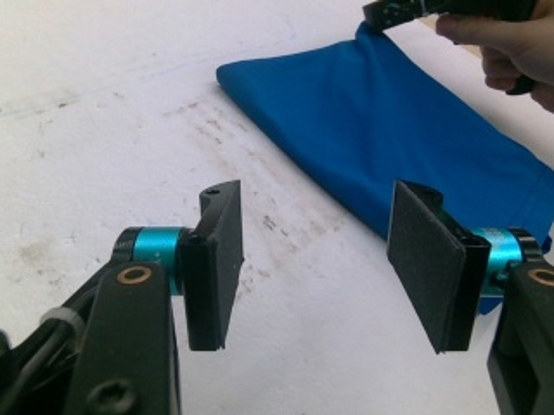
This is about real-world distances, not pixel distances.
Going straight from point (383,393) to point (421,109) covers 0.223 m.
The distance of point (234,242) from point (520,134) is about 0.343 m.
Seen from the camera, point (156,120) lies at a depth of 0.230 m.
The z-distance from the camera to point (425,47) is 0.413 m.
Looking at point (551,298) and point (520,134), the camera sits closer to point (551,298).
